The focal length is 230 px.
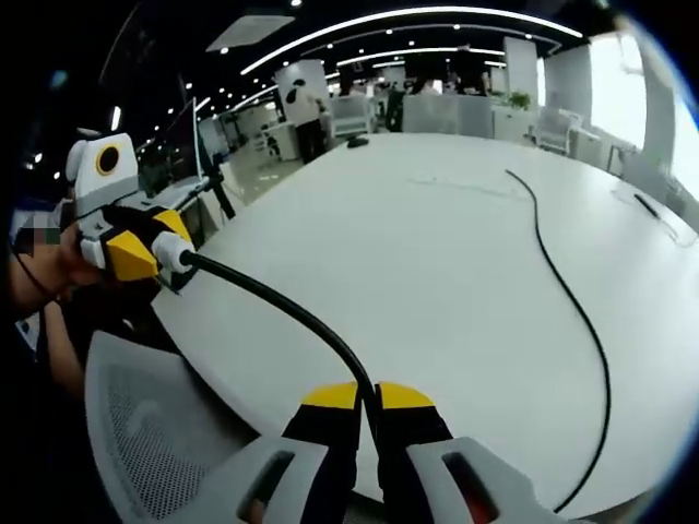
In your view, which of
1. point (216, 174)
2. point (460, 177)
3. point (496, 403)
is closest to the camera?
point (496, 403)

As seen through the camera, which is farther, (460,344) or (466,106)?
(466,106)

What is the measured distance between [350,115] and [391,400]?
9.858 feet

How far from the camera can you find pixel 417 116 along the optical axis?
930mm

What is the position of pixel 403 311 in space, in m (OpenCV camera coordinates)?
(0.053, 0.050, 0.274)

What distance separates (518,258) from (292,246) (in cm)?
39.2

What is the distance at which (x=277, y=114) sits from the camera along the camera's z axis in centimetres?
434.8

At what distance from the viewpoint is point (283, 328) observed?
0.29m

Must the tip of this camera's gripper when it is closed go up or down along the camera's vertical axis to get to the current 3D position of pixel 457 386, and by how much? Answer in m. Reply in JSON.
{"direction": "down", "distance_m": 0.053}

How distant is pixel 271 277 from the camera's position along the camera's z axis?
1.200 ft

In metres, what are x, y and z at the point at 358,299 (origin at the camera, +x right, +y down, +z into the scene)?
(-0.001, 0.038, 0.300)

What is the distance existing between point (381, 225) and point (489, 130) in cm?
88.6

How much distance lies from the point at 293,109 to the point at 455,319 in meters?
3.50

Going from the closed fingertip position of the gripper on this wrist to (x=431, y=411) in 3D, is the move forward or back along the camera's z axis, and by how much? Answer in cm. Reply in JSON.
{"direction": "back", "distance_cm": 5.3}

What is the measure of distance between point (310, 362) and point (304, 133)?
3.56 metres

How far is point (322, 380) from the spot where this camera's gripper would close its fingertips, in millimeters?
124

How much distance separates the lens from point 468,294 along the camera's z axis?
27.2cm

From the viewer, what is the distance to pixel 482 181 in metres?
0.49

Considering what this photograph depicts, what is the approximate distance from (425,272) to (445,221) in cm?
13.8

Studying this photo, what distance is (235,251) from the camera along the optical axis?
0.45 m

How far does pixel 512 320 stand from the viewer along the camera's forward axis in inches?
8.98

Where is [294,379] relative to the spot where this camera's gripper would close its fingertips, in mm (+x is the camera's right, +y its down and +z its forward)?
(-77, 60, 107)

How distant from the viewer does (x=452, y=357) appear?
21.8 centimetres

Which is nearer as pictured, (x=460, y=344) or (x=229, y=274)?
(x=229, y=274)

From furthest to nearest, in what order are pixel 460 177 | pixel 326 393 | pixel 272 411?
pixel 460 177 > pixel 272 411 > pixel 326 393

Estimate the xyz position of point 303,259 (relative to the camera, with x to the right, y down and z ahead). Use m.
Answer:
(-0.096, -0.020, 0.386)

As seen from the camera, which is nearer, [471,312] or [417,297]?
[471,312]
